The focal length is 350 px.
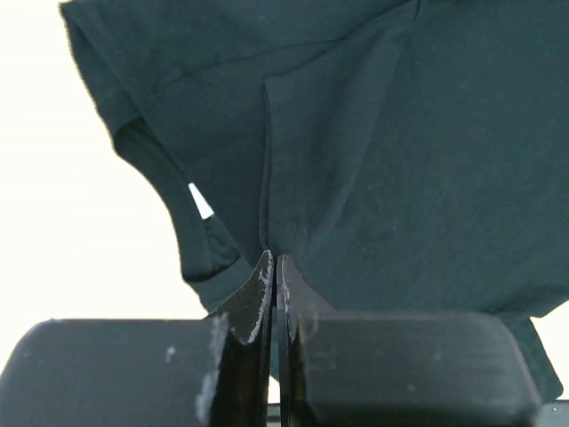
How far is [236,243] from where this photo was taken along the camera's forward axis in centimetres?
29.3

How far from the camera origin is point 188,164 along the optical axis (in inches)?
10.96

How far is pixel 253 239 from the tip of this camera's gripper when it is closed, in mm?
145

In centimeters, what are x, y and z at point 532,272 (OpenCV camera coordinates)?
(25.2, 5.8, 35.2)

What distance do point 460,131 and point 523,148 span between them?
68mm

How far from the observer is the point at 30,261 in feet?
0.927

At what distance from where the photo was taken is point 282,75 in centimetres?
27.2

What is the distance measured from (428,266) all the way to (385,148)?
4.83 inches

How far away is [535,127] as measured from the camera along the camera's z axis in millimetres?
318

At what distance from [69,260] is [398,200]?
0.939 ft

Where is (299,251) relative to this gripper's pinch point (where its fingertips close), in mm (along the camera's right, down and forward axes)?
(15, 11, 139)

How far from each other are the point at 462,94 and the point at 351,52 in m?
0.110

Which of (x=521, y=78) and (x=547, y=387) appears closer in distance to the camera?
(x=521, y=78)

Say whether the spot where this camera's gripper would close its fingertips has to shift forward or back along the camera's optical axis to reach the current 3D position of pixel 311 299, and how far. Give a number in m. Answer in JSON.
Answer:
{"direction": "back", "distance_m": 0.057}

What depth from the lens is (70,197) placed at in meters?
0.278

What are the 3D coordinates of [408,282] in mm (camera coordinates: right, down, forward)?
(118, 64, 333)

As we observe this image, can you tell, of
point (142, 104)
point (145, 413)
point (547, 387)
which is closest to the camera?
point (145, 413)

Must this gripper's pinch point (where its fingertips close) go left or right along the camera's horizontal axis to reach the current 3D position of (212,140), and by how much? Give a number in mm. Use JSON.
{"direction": "left", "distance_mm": 54}

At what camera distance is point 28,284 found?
28.6 cm

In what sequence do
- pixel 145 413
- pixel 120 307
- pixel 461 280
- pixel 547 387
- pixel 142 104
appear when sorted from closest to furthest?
pixel 145 413 → pixel 142 104 → pixel 120 307 → pixel 461 280 → pixel 547 387

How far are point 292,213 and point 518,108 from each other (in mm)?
228

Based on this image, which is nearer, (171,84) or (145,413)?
(145,413)

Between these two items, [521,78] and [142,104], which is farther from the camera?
[521,78]

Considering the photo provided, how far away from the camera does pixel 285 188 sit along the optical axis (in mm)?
279

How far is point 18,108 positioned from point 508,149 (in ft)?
1.349

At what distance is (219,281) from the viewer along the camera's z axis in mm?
303

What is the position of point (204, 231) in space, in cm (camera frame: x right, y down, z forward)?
(-6.7, 1.4, 29.3)
